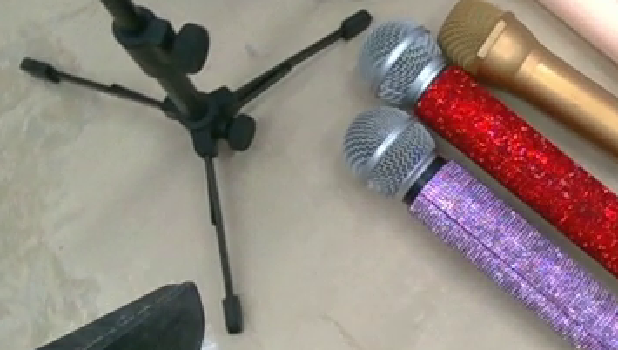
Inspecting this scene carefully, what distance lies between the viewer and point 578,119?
0.44 meters

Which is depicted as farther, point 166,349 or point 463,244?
point 463,244

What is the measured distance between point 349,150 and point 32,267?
0.653 ft

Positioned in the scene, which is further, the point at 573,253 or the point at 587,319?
the point at 573,253

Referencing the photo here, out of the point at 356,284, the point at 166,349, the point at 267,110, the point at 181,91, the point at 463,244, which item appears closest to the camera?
the point at 166,349

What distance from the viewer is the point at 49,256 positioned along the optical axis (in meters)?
0.48

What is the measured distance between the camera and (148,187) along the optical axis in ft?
1.59

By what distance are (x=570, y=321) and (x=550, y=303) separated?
0.01 meters

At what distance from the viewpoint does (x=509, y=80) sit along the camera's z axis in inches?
17.57

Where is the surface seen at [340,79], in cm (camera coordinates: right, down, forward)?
(2.2, -6.2, 49.0)

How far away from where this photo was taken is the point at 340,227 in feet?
1.53

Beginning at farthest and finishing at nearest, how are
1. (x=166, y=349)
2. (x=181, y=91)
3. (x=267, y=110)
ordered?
1. (x=267, y=110)
2. (x=181, y=91)
3. (x=166, y=349)

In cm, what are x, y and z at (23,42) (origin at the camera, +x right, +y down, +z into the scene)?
(-17.5, -8.4, 51.7)

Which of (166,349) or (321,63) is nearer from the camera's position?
(166,349)

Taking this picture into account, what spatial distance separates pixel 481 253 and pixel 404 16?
172mm

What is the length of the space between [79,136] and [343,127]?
0.530 feet

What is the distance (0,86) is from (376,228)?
9.85 inches

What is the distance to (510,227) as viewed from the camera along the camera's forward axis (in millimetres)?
417

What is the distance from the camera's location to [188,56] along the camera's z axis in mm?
340

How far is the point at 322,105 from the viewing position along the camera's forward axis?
1.596 feet

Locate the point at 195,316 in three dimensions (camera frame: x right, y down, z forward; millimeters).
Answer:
(-21, 27, 152)

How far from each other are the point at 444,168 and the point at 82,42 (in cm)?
24.8

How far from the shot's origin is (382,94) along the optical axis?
1.492ft
